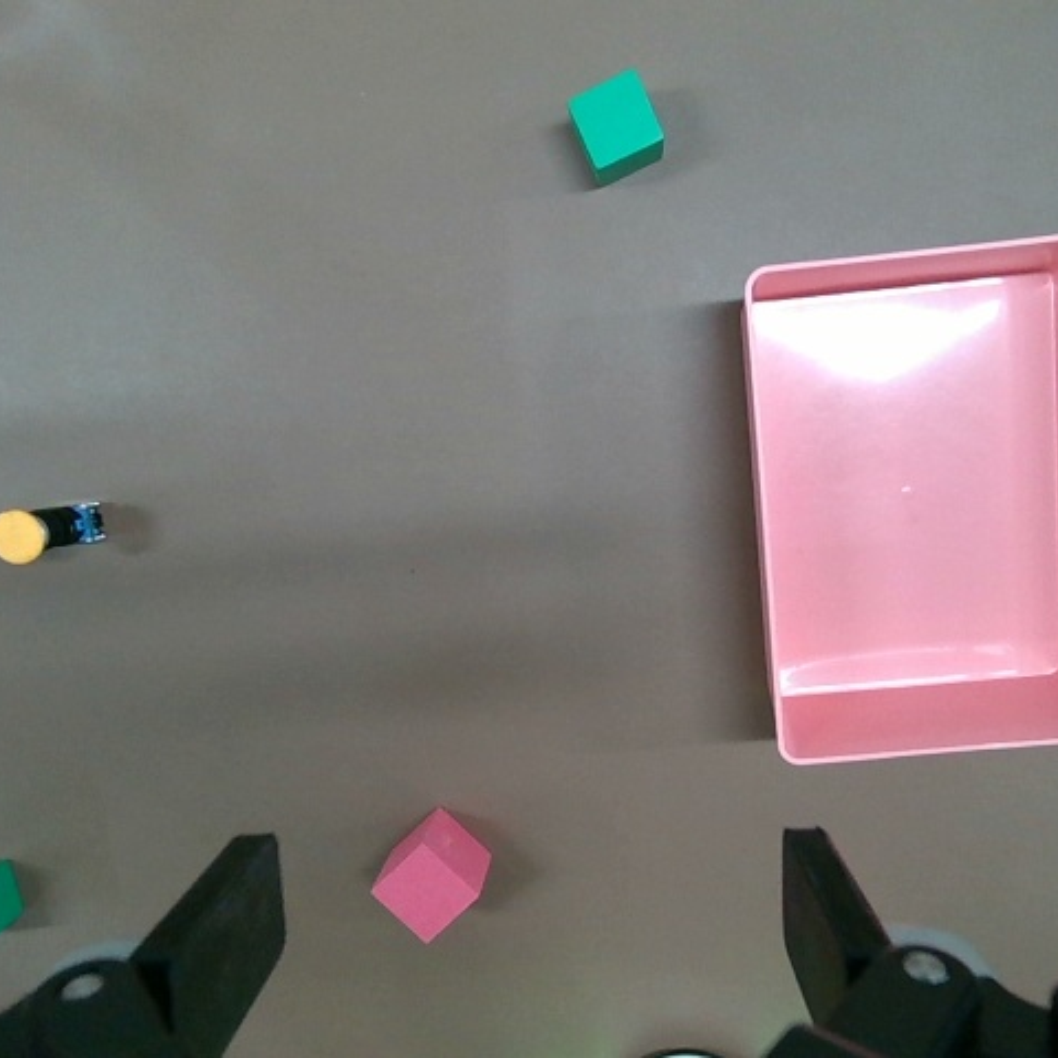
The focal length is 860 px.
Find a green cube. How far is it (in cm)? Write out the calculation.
Position in the image: (616, 122)
Endpoints: (582, 142), (653, 112)
Size in pixels = √((653 − 582)² + (142 − 112)²) = 77 px
Actual size ≈ 5.0 cm
Depth = focal length × actual size / size in pixels = 860 × 5.0 / 77 = 55.8 cm
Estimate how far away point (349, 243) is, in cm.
61.9
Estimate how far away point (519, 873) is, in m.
0.697
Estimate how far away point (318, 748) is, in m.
0.687
